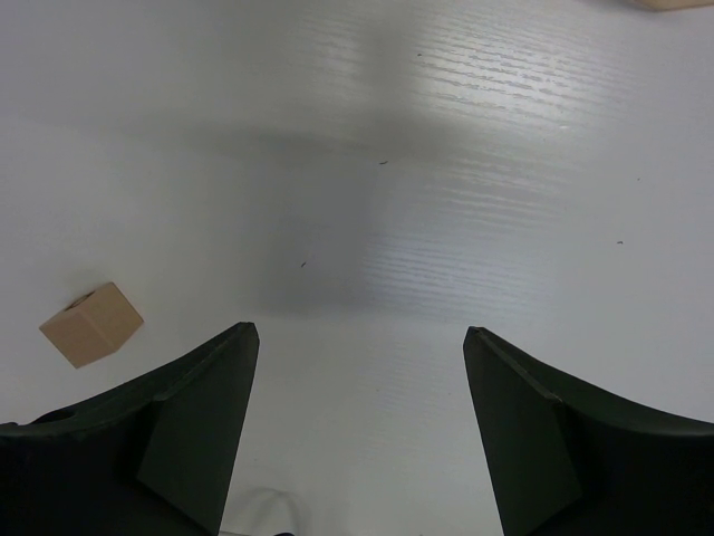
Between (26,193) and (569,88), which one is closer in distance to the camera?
(569,88)

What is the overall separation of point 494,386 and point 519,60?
14.3 centimetres

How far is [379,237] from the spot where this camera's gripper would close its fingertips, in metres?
0.085

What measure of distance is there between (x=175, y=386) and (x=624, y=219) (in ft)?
0.696

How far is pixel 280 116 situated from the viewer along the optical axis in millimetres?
200

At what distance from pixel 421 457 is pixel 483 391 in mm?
187

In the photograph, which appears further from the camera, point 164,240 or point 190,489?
point 164,240

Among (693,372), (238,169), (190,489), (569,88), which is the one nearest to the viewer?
(190,489)

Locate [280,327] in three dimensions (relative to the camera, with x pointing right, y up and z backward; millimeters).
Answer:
(-48, -31, -250)

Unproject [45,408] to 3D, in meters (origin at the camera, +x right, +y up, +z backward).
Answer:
(-0.213, -0.089, -0.288)

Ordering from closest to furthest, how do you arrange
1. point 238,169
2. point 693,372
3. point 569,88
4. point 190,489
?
point 190,489, point 569,88, point 238,169, point 693,372

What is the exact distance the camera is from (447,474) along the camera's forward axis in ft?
0.969

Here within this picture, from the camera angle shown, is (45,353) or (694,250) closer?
(694,250)

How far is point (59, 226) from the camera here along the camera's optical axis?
22.9 cm

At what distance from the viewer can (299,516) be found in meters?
0.323

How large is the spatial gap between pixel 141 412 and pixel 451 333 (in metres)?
0.192

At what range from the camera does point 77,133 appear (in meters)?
0.208

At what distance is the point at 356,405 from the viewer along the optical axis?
0.896 feet

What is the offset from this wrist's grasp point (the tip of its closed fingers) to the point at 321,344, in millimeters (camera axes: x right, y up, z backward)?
(-22, -19, -105)

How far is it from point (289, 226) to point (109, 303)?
0.109 meters

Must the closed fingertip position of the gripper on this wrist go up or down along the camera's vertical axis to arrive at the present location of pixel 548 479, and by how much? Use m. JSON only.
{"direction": "down", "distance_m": 0.017}

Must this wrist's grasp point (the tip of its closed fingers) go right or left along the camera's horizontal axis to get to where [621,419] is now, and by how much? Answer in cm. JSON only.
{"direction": "right", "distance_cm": 4.5}

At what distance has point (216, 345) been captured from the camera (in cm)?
12.0

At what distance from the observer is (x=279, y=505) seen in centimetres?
31.9

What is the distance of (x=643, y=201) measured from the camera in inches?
8.21

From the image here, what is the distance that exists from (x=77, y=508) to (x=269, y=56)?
18.1 centimetres

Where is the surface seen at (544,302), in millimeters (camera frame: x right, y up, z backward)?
(96, -15, -235)
